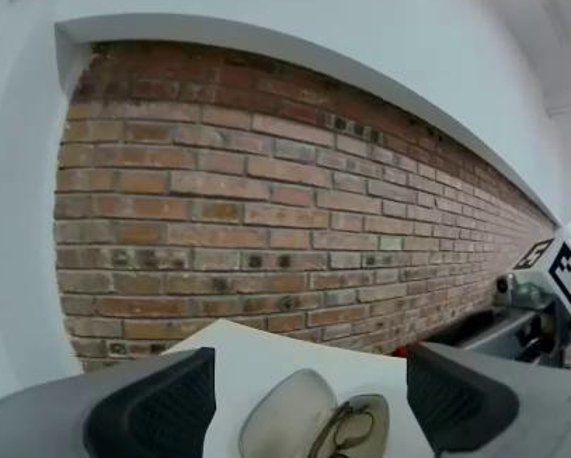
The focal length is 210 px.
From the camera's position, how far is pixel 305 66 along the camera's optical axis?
501 mm

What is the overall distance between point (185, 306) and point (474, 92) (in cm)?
131.7

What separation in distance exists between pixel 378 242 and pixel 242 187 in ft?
1.488

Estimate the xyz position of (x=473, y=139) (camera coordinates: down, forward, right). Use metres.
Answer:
(-0.398, 0.653, 0.765)

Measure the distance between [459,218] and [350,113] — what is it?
0.721 m

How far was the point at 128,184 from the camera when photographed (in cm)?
44.0

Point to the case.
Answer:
(314, 437)

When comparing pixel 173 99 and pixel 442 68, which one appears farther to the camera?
pixel 442 68

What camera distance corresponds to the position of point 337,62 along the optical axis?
459 millimetres

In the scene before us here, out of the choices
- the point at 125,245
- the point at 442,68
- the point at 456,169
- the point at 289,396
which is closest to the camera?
the point at 289,396

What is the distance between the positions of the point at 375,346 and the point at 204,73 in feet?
3.334

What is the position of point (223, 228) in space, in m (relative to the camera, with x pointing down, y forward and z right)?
(-0.003, 0.509, -0.148)

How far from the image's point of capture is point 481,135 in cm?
63.0

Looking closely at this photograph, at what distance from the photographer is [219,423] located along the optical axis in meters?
0.205

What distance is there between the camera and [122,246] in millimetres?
439

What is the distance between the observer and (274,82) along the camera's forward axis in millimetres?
530

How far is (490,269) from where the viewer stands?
38.03 inches

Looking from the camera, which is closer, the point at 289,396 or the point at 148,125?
the point at 289,396
